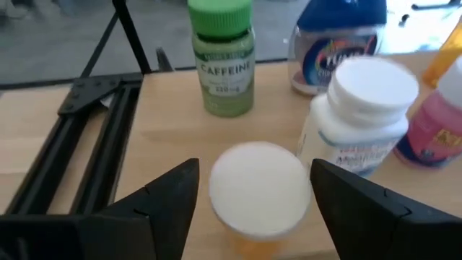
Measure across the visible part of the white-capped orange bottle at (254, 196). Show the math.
Actual span ≈ 4.5 cm
Opposite edges: (213, 164), (296, 228)
Span in the image = √((296 - 213)² + (228 - 164)²) = 105 px
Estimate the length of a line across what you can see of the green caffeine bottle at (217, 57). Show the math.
Actual span ≈ 4.3 cm
Opposite edges: (195, 60), (254, 54)
Span in the image = √((254 - 195)² + (60 - 54)²) = 59 px
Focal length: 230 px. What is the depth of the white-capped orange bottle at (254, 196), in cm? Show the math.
Depth = focal length × actual span / span in the image = 230 × 4.5 / 105 = 9.9 cm
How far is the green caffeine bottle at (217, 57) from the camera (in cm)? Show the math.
Depth = focal length × actual span / span in the image = 230 × 4.3 / 59 = 16.8 cm
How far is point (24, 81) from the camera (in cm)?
180.3
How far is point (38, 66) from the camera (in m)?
1.92
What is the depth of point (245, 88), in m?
0.19
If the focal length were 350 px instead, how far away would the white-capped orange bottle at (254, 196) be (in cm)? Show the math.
Depth = focal length × actual span / span in the image = 350 × 4.5 / 105 = 15.0 cm
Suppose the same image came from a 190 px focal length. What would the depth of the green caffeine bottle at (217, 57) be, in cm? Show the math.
Depth = focal length × actual span / span in the image = 190 × 4.3 / 59 = 13.8 cm
